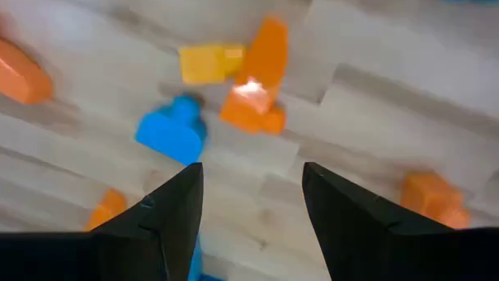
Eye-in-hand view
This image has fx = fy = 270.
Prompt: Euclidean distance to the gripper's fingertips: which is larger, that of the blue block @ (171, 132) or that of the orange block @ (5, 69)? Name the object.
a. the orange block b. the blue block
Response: a. the orange block

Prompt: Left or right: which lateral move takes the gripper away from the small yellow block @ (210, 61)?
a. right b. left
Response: a. right

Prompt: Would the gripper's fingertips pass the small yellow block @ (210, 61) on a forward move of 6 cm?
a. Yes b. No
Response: b. No

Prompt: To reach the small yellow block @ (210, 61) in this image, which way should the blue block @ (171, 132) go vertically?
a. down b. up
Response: b. up

